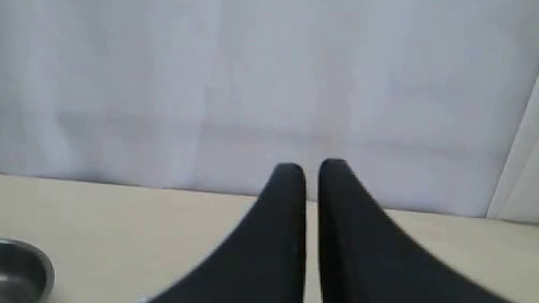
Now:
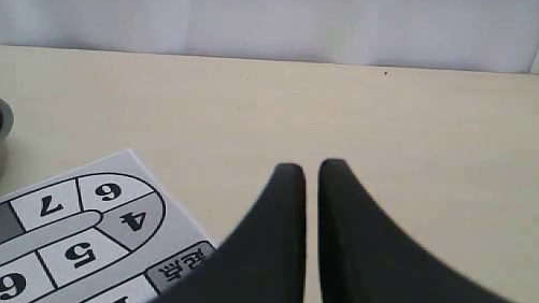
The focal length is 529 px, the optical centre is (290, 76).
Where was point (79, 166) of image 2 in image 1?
out of view
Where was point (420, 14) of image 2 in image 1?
[391, 165]
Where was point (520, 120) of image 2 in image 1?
[471, 270]
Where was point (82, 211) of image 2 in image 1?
out of view
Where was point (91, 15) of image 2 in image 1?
[115, 155]
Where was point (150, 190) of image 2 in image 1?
out of view
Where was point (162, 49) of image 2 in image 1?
[172, 184]
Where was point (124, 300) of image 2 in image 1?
out of view
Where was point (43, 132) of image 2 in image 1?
[74, 276]
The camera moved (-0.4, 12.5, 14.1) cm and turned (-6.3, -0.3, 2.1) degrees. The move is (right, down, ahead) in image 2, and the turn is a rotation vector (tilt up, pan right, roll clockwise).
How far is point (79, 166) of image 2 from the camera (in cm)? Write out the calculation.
In image 1: out of view, so can't triangulate
Depth by eye ≈ 48.9 cm
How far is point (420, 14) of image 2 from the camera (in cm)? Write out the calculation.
In image 1: (391, 165)
Lens distortion: small
With the camera's turn undone = (391, 165) rotated by (6.3, 0.3, -2.1) degrees = (395, 102)
Parallax in y = 102 - 14 = 88 px
Pixels from centre = 102 - 76 = 26 px
Depth = (focal length · move down - pixels from centre · move ahead) / parallax = (529 · 12.5 - 26 · 14.1) / 88 = (6612.5 - 366.6) / 88 = 6245.9 / 88 = 71.0 cm
